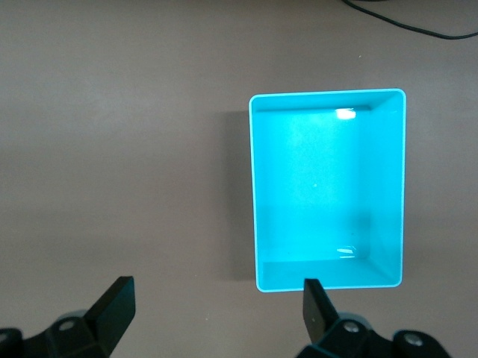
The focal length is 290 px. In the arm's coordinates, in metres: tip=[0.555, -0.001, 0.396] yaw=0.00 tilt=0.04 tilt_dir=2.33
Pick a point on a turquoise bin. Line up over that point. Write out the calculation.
Turquoise bin: pixel (327, 149)
Spot straight below the gripper: (239, 193)
Offset right in the picture ≈ 0.166 m
Offset up in the picture ≈ 0.083 m
Picture right, in the arm's axes = (cos(yaw), sin(yaw)) = (cos(0.00), sin(0.00)) = (1.000, 0.000)
Picture up, in the arm's axes = (-sin(yaw), cos(yaw)) = (0.000, 1.000)
Move = offset right · picture right + offset up · picture up = 0.166 · (1.000, 0.000) + 0.083 · (0.000, 1.000) = (0.166, 0.083) m
New position = tip + move = (0.555, -0.001) + (0.166, 0.083) = (0.721, 0.082) m
Length of the move = √(0.166² + 0.083²) = 0.186 m
Lined up to begin with (within 0.02 m)? 0.186 ≥ 0.02, so no
